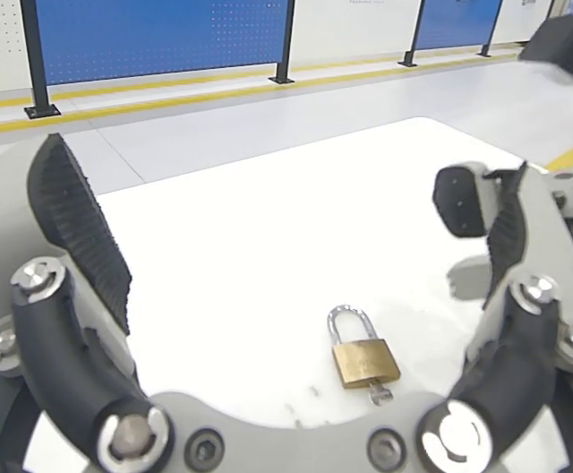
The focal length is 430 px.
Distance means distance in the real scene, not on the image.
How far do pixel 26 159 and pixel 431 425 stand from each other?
11.2 cm

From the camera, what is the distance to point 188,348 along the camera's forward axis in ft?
1.191

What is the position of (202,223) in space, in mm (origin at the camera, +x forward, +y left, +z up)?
(488, 93, 15)

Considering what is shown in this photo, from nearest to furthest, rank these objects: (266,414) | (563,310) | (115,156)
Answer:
(563,310), (266,414), (115,156)

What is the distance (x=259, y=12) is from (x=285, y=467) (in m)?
2.725

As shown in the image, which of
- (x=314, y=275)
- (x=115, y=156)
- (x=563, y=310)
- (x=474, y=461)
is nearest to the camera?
(x=474, y=461)

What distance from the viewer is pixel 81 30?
6.314 feet

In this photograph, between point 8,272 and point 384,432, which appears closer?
point 384,432

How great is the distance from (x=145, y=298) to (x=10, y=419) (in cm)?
30.5

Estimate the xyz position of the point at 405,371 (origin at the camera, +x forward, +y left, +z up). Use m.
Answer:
(0.366, -0.096, -0.108)

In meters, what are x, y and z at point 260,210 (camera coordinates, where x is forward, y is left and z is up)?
(0.518, 0.031, 0.031)

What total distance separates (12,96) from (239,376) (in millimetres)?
2352

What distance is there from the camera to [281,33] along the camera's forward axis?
2603 millimetres

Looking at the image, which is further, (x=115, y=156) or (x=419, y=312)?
(x=115, y=156)

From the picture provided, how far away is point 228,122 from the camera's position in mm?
2266

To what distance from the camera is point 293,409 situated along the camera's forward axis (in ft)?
1.080

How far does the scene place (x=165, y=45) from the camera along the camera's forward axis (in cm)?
219.2

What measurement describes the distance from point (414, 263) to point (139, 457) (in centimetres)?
43.1

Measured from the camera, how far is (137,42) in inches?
82.35

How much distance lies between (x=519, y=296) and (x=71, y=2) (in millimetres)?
2287

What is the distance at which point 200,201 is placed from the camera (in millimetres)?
522

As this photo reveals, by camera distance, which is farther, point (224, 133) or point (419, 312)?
point (224, 133)

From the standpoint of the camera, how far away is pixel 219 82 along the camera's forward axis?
2676 mm
